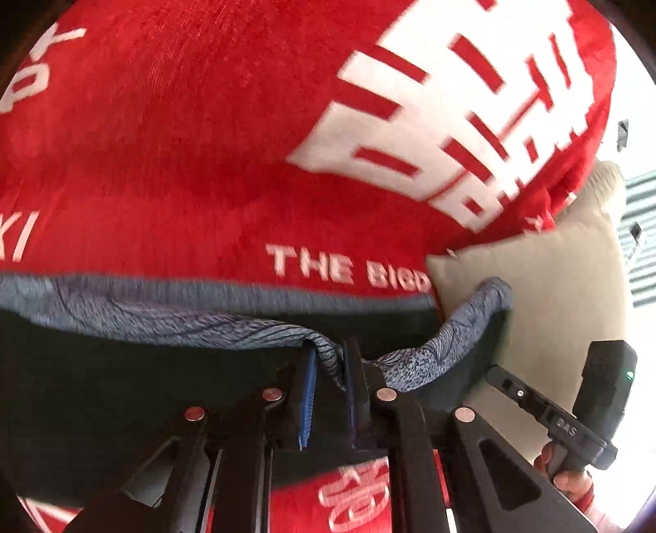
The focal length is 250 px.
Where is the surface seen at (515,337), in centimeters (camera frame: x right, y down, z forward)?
(25.0, 7.7, 26.8)

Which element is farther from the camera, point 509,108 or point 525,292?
point 525,292

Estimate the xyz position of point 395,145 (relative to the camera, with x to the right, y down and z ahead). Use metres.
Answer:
(0.051, -0.107, 0.175)

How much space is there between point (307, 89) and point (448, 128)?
120 mm

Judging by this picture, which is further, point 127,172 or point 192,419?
point 127,172

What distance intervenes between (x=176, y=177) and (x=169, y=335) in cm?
11.6

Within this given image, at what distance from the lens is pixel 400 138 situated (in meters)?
0.17

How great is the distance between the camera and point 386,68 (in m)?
0.11

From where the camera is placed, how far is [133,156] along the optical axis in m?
0.12

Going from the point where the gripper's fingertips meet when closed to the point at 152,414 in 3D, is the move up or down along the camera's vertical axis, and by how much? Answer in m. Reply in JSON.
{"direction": "down", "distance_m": 0.050}

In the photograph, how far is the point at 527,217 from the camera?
31.9cm

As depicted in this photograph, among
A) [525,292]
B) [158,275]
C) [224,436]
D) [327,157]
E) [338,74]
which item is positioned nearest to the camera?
[224,436]

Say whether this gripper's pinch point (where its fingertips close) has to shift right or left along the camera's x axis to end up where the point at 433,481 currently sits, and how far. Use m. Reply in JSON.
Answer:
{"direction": "right", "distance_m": 0.025}

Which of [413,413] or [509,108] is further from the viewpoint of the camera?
[509,108]

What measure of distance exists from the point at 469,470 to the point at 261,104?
0.629 feet

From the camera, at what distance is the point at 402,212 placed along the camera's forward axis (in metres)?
0.26

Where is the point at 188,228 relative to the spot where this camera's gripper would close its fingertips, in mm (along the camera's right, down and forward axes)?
(-104, -73, 33)

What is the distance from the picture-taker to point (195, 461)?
1.96 inches

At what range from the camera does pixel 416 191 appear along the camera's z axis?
0.23 metres

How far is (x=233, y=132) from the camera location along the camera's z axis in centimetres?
13.8

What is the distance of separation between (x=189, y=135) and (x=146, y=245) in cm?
8.1

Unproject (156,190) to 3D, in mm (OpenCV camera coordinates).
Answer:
(-133, -69, 151)

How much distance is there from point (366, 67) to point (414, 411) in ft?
0.57

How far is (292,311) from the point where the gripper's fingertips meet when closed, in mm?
82

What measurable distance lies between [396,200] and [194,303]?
207 millimetres

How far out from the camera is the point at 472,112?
0.15 meters

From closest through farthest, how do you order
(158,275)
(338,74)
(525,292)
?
1. (338,74)
2. (158,275)
3. (525,292)
